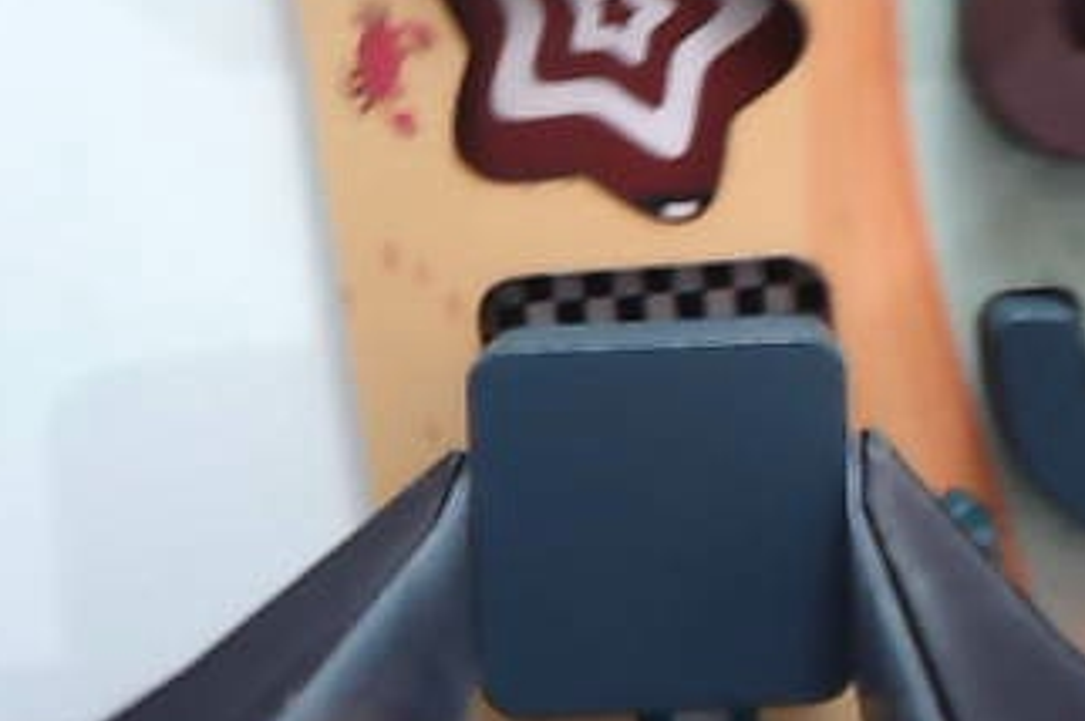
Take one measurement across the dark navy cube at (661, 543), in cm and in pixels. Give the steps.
Physical size ≈ 3.3 cm
Edges: (651, 326), (669, 710)
Size in pixels = √((669 - 651)² + (710 - 326)²) = 384 px
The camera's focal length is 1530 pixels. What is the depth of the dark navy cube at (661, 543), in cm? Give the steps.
Depth = focal length · physical size / size in pixels = 1530 · 3.3 / 384 = 13.1 cm
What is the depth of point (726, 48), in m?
0.15
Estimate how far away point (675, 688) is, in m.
0.13
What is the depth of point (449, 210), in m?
0.15
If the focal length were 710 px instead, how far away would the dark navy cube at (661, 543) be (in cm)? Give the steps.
Depth = focal length · physical size / size in pixels = 710 · 3.3 / 384 = 6.1 cm
